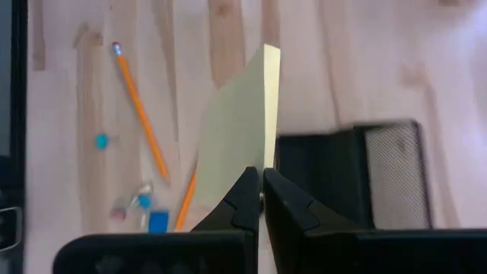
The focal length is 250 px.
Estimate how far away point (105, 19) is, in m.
0.314
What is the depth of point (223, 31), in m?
0.307
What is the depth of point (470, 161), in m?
0.284
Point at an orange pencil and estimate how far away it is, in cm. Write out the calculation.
Position in the image: (120, 59)
Edges: (114, 41), (167, 181)
Span in pixels = sqrt((167 - 114)^2 + (181 - 41)^2) = 150 px
Physical span: about 18.7 cm
Distance from the camera = focal length * physical span / span in pixels = 250 * 18.7 / 150 = 31.2 cm
